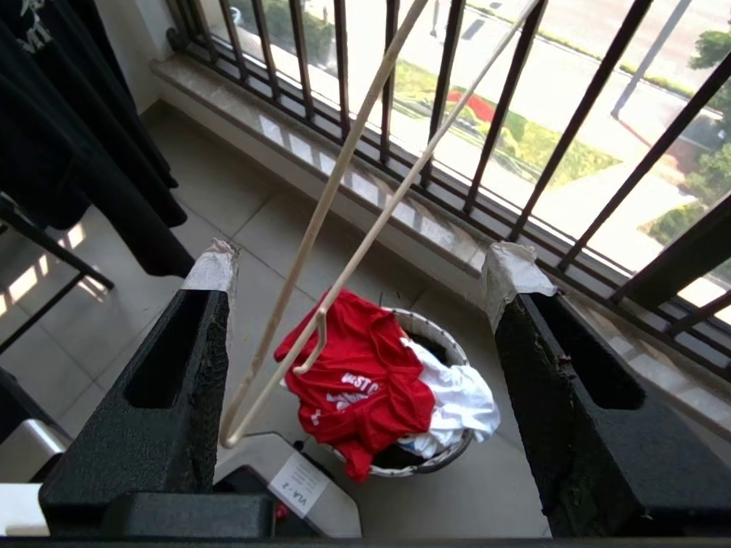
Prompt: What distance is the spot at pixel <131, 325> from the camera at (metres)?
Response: Roughly 1.510 metres.

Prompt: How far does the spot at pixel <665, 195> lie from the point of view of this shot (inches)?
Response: Roughly 36.6 inches.

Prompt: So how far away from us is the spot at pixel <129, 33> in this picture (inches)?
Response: Roughly 60.2 inches.

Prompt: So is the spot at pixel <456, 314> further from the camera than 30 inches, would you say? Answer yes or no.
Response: Yes.

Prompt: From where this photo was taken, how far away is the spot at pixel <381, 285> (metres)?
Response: Roughly 1.548 metres.

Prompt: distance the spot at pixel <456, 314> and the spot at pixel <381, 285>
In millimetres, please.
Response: Roughly 242 millimetres.

